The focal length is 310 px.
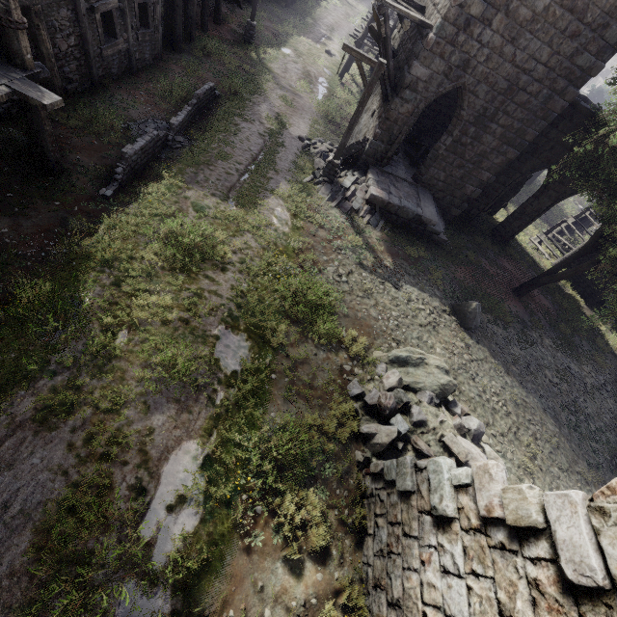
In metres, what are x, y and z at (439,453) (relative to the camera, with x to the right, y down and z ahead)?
(2.93, 3.26, 6.93)

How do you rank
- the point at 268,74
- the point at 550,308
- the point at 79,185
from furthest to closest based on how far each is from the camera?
the point at 268,74 → the point at 550,308 → the point at 79,185

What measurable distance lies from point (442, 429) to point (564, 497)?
4.68m

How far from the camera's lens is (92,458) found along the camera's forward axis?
4.81 metres

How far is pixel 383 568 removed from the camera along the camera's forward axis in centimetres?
497

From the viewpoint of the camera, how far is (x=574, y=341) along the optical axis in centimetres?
1467

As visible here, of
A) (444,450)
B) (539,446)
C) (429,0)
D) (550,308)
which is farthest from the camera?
(550,308)

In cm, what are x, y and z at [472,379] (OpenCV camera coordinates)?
(530, 229, 995)

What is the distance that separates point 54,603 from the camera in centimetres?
380

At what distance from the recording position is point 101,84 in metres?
11.4

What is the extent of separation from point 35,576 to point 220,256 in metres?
6.77

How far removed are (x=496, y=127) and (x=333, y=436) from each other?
1384cm

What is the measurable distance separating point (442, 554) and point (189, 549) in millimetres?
3573

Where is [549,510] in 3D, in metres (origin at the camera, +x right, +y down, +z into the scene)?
(2.37, 1.98, 3.02)

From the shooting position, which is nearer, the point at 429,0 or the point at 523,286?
the point at 429,0

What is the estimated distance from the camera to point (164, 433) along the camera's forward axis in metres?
5.39

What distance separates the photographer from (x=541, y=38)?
10352 millimetres

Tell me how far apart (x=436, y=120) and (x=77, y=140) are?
57.3ft

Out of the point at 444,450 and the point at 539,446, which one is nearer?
the point at 444,450

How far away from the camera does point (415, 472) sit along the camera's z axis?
16.5 ft

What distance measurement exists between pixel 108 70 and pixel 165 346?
12064 mm

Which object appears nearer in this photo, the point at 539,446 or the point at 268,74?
the point at 539,446

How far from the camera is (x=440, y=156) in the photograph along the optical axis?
45.2 feet
